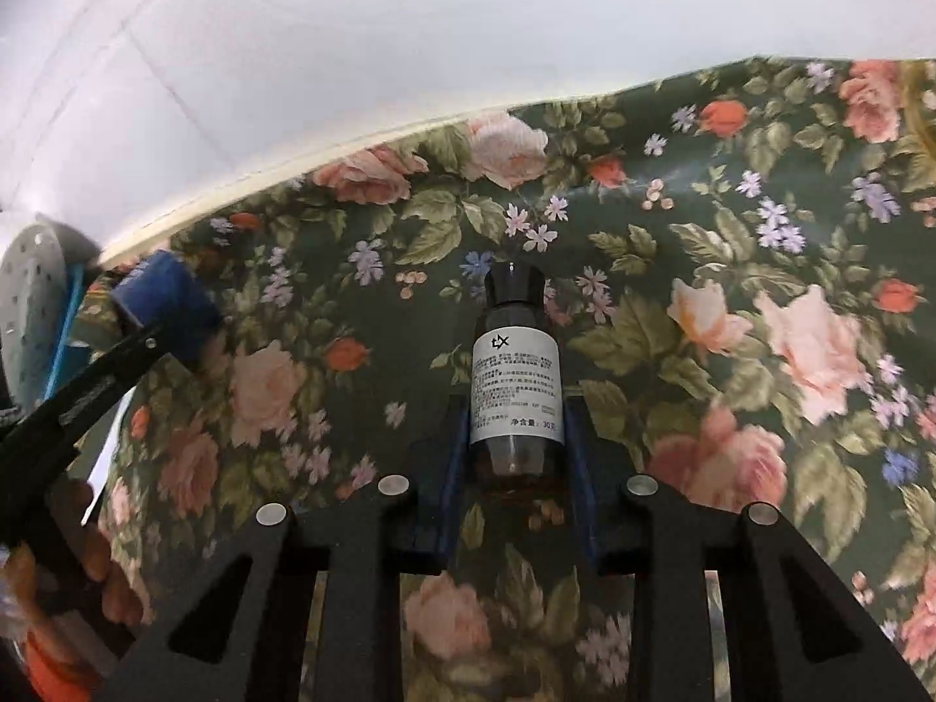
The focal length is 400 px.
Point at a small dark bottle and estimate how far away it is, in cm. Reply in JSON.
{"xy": [516, 384], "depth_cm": 10.7}
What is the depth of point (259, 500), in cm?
13.1
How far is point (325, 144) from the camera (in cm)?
21.9
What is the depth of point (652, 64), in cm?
18.3
